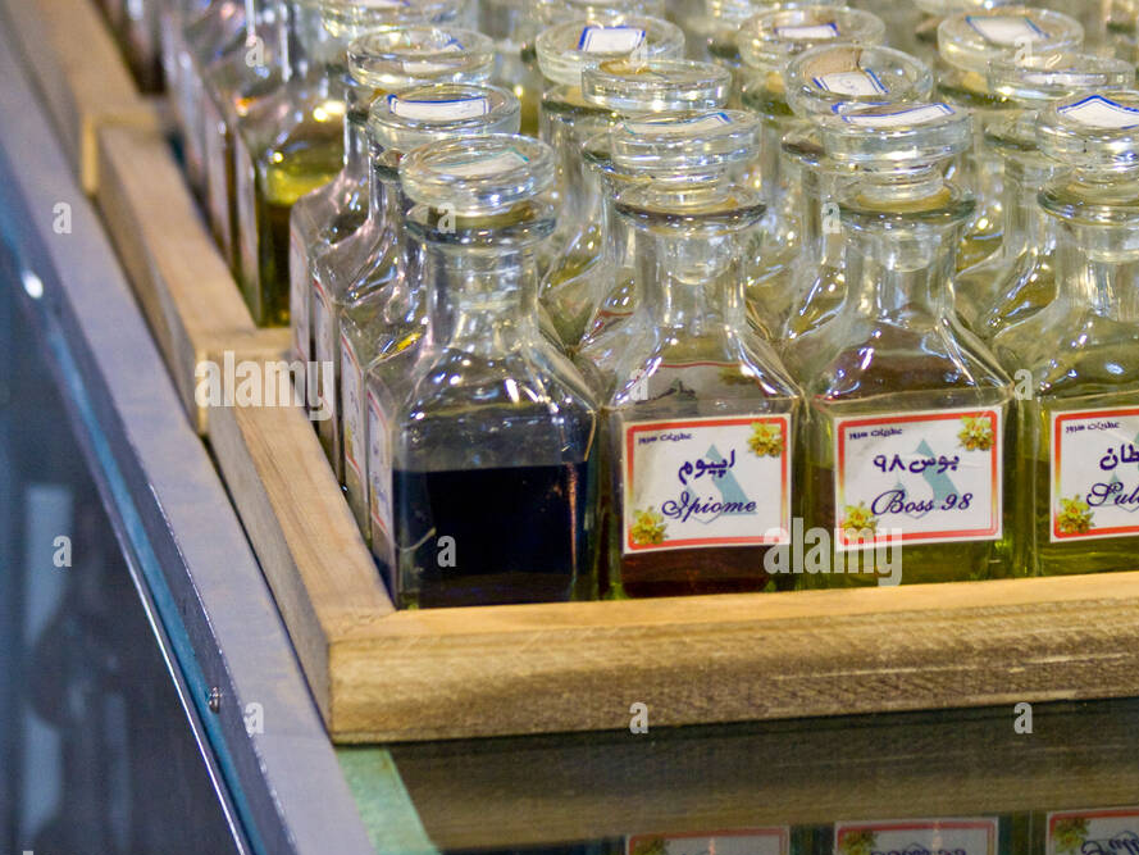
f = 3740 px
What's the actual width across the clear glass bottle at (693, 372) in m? Approximately 0.063 meters
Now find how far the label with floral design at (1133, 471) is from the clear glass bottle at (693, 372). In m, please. Approximately 0.146 meters
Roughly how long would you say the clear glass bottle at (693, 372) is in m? Approximately 0.151 meters
